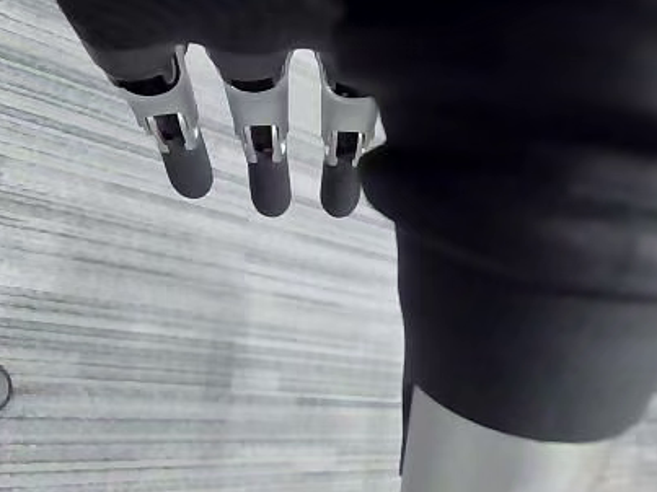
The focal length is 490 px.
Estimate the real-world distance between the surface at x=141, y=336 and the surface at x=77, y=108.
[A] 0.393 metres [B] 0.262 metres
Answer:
B
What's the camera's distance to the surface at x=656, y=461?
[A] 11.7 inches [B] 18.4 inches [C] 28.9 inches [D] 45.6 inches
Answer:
D
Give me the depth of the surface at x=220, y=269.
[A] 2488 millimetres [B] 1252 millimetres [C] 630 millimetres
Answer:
C
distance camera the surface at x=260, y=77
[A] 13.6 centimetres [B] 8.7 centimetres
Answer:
A
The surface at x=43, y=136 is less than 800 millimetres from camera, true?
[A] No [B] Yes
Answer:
B
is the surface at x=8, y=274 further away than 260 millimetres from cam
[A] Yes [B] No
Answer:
A
